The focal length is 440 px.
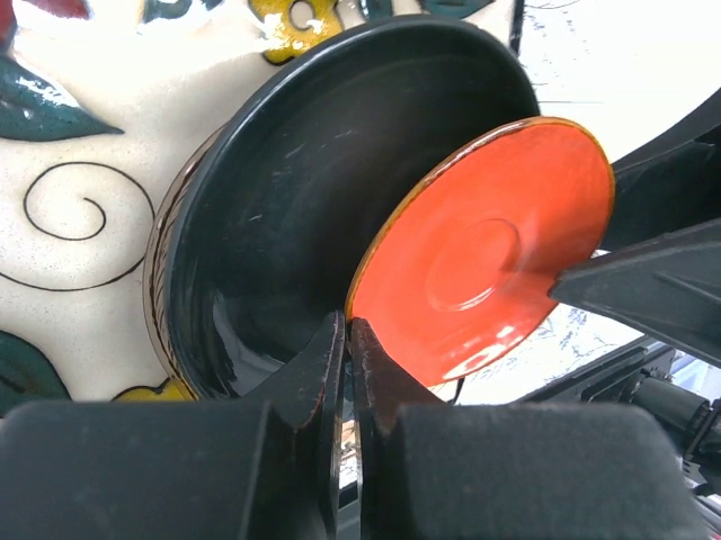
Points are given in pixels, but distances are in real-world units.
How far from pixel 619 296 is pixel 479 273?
5.2 centimetres

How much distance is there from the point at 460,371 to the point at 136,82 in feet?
0.514

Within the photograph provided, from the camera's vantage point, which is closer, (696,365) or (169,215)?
(169,215)

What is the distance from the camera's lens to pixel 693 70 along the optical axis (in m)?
0.337

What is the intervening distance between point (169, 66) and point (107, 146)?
28 millimetres

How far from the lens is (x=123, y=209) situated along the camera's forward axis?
12.6 cm

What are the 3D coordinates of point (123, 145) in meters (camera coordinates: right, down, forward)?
(-0.063, -0.036, 0.122)

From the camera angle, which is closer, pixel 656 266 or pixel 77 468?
pixel 77 468

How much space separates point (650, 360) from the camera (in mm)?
465

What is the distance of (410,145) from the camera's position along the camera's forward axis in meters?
0.144

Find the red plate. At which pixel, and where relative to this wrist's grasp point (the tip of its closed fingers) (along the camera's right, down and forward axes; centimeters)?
(484,253), offset (5.1, -2.6, 1.5)

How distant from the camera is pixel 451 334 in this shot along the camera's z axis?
18.0 cm

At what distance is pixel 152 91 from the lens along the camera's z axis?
12.2cm

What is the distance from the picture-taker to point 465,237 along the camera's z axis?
15.3cm

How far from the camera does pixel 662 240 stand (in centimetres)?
15.6

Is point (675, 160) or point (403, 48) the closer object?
point (403, 48)

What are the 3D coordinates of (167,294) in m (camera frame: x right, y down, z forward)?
(-0.045, 0.005, 0.108)

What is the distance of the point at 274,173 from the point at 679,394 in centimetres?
47.1
